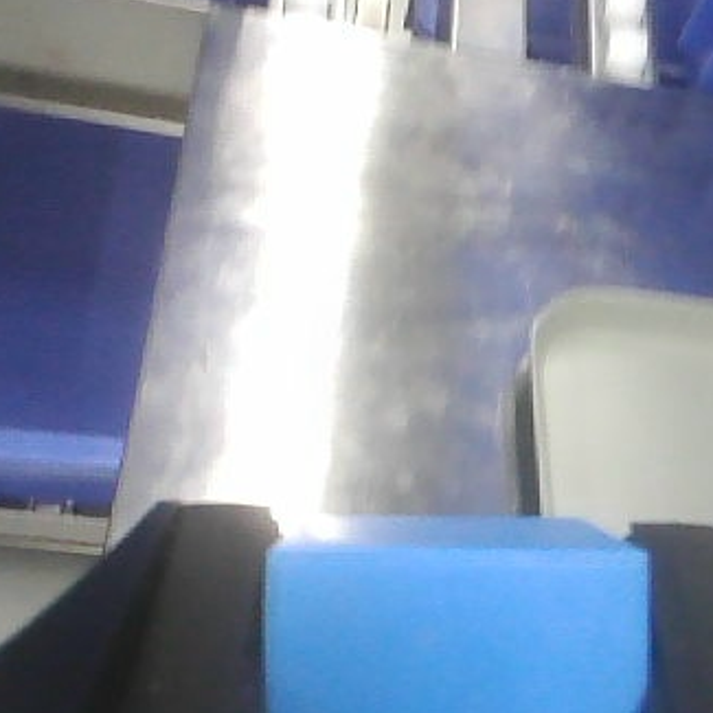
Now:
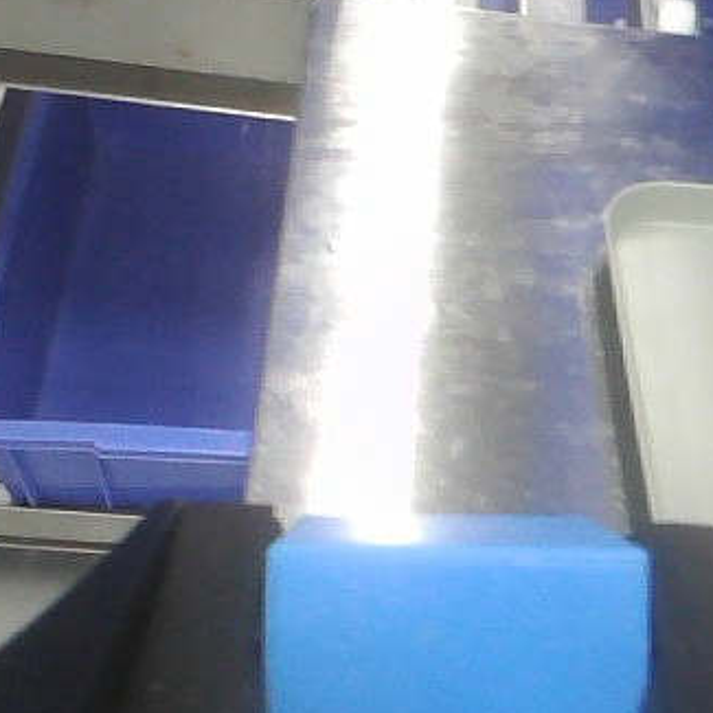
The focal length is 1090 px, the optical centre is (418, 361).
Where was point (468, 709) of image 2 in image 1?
moved
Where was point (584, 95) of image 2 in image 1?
[518, 158]
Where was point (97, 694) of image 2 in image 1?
on the gripper
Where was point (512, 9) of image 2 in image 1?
[442, 36]
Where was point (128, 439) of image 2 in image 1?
[3, 445]
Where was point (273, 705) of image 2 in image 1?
moved
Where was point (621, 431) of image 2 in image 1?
hidden
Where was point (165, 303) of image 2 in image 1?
[58, 274]
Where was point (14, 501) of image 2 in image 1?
out of view
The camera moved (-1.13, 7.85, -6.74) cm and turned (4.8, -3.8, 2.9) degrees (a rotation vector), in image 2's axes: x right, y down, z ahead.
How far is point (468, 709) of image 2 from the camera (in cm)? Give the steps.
Match in image 1: it moved, so can't triangulate
Estimated depth ≈ 9.4 cm
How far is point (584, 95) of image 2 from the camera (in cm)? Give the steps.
Match in image 1: (518, 158)
Lens distortion: small
Without the rotation = (518, 158) rotated by (-4.8, 3.8, -2.9) degrees = (582, 243)
Shift in y = 243 - 95 = 148 px
Pixels from centre = 243 - 361 = -118 px
Depth = (focal length · move down - pixels from centre · move ahead) / shift = (1090 · 7.85 - (-118) · (-6.74)) / 148 = (8556.5 - 795.32) / 148 = 7761.18 / 148 = 52.4 cm
